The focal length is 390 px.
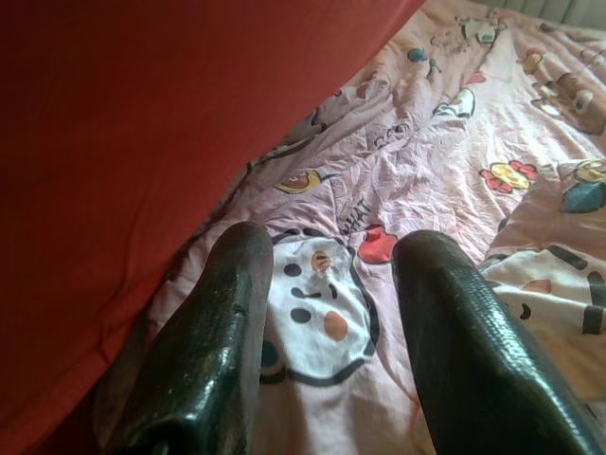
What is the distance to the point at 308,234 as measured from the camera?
1.576 ft

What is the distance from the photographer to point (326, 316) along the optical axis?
16.07 inches

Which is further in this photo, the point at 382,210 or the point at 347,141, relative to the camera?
the point at 347,141

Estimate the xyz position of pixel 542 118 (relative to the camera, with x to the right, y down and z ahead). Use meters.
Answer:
(0.482, -0.222, 0.773)

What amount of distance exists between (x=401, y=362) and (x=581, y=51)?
1.06 meters

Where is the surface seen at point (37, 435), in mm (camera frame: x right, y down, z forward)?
(-232, 180, 330)

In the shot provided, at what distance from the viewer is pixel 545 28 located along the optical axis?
3.665 feet

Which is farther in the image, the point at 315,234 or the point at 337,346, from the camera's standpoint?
the point at 315,234

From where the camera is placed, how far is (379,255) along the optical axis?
1.593ft

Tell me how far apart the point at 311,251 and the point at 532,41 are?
1.00m

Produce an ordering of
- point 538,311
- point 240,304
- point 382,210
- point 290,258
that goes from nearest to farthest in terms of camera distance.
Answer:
point 240,304 → point 538,311 → point 290,258 → point 382,210

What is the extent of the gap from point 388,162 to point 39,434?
1.675 ft

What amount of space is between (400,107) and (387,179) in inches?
9.82

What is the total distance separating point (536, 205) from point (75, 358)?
0.49 meters

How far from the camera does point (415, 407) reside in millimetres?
346

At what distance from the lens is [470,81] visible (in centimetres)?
82.4

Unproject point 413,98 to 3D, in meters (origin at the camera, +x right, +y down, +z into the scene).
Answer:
(0.210, -0.254, 0.746)

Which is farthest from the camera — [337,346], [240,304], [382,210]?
[382,210]

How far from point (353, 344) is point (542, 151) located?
21.52 inches

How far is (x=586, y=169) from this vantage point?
39.8 cm

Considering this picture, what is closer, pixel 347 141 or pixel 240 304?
pixel 240 304

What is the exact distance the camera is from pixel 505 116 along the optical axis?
2.500ft

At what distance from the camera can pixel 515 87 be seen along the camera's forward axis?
2.804 feet
